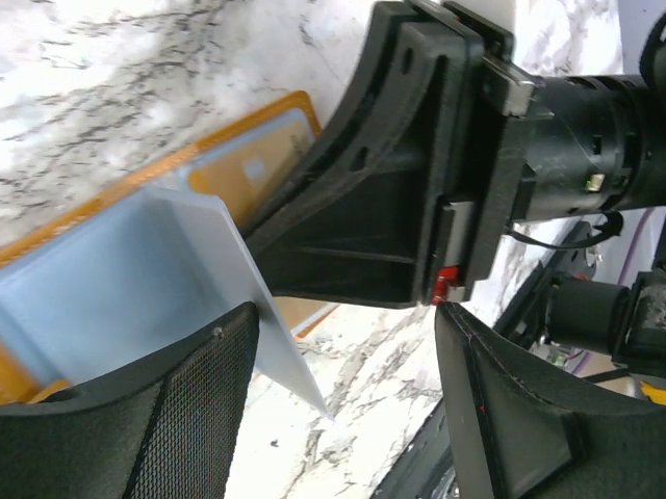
Query: For this image, determine the depth of the surface at [241, 443]. Use inches. Return JSON.
Result: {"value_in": 8.4}
Query: What is the Euclidean distance between the surface at [594, 200] and the surface at [83, 86] in inches? Return JSON.
Result: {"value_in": 7.3}
Query: whats closer to the camera the surface at [440, 127] or the surface at [594, 200]
Return JSON.
Result: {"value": "surface at [440, 127]"}
Query: Where along the depth axis is the surface at [386, 387], counting from the camera in inches? Return JSON.
Result: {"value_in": 10.9}
